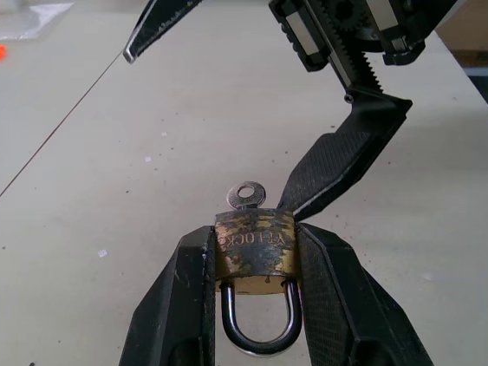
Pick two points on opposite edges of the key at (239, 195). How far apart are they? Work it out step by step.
Real size: about 1.3 cm
Edge pixels: (226, 197), (265, 192)
Size in pixels = sqrt((265 - 226)^2 + (197 - 192)^2) = 39 px
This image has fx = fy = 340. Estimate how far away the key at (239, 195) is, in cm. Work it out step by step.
Depth = focal length * real size / size in pixels = 340 * 1.3 / 39 = 11.3 cm
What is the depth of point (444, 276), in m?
0.183
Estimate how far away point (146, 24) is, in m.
0.095
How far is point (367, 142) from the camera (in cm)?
12.5
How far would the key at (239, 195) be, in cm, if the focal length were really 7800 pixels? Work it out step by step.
Depth = focal length * real size / size in pixels = 7800 * 1.3 / 39 = 260.0 cm
